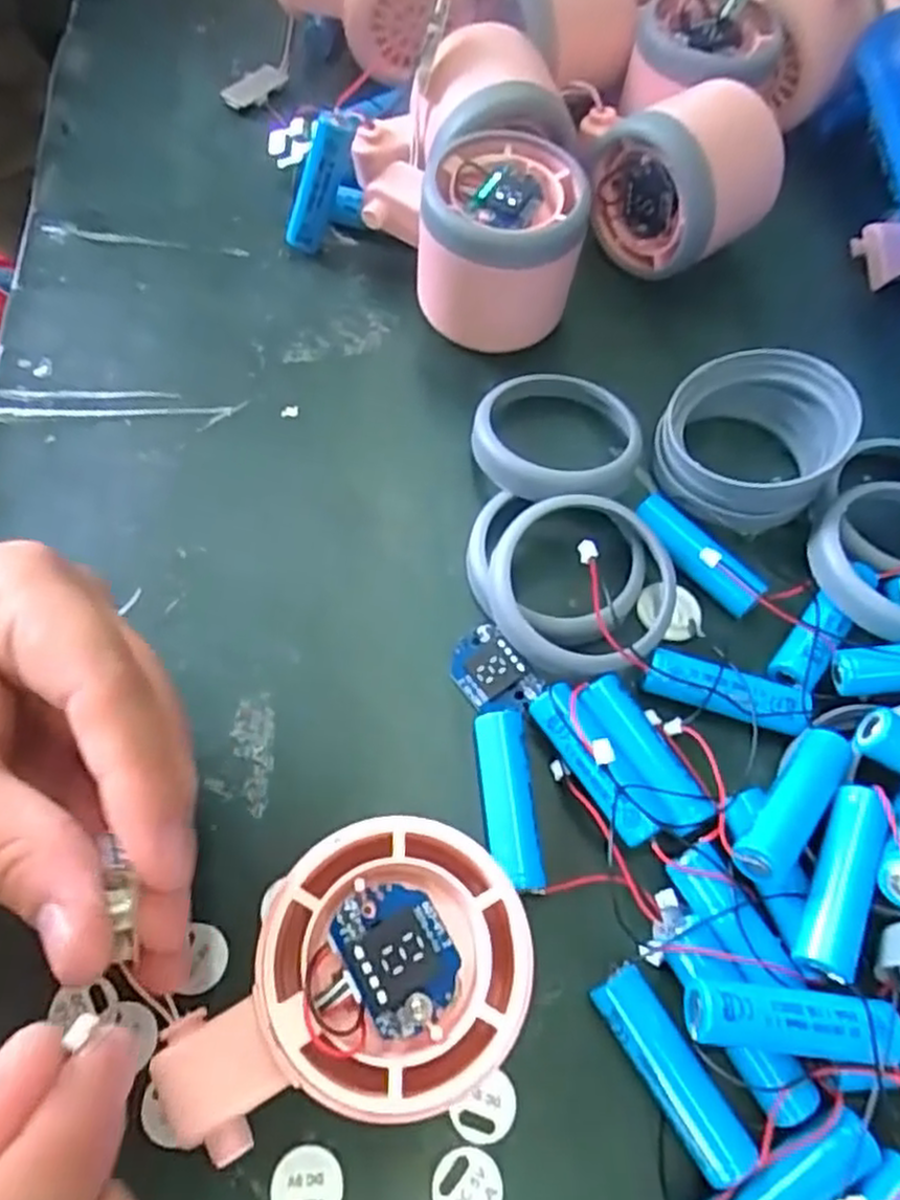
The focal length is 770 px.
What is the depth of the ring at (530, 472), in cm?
26.5
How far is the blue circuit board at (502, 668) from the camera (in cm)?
23.7
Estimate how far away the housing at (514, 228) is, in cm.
27.9
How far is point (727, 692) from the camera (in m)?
0.228
